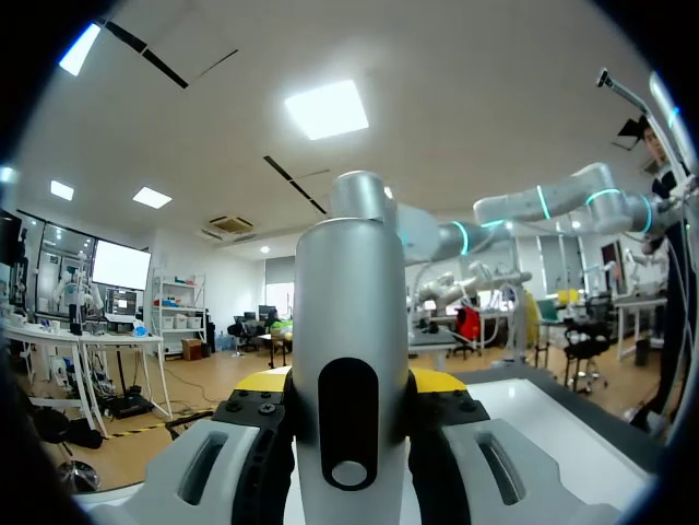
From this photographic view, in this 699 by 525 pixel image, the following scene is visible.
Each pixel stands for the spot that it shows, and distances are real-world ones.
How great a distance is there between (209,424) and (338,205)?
0.343 meters

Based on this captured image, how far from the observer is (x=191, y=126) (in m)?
1.475

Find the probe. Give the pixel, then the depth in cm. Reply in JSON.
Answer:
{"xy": [352, 362], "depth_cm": 7.6}

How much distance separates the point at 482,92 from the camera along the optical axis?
131.9 centimetres

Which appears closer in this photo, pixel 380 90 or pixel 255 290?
pixel 380 90

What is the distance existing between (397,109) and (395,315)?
2.201m

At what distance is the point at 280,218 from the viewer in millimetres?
3870

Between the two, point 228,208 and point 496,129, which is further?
point 228,208

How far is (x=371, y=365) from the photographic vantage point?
3.01 inches

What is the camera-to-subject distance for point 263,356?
4441 millimetres

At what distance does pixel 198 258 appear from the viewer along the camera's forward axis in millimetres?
4295

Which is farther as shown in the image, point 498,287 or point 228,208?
point 228,208

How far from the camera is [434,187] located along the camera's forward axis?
3.054 metres

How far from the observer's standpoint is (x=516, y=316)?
1.762m

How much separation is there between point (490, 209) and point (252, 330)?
4957 mm

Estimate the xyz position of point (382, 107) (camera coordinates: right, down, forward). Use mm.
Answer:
(246, -1445, 1673)

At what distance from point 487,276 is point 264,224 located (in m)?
3.867

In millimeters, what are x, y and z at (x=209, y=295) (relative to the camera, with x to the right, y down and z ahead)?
(-3289, 566, 4456)
